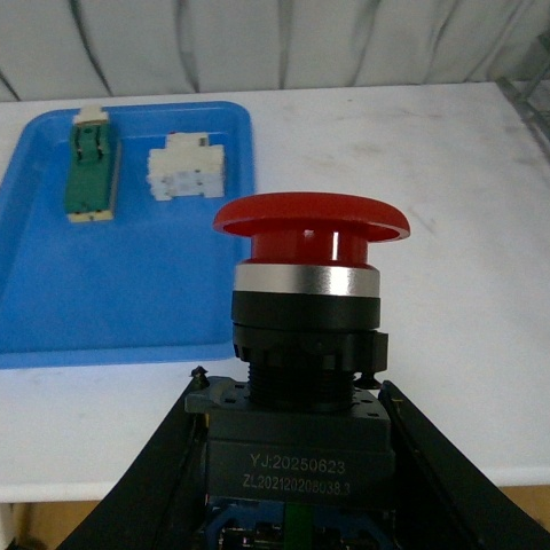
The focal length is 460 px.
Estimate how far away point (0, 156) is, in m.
0.549
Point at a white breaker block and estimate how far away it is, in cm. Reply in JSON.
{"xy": [183, 169], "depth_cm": 47.4}
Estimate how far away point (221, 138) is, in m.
0.549
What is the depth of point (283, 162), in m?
0.525
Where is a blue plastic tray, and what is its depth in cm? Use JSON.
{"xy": [127, 289], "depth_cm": 43.3}
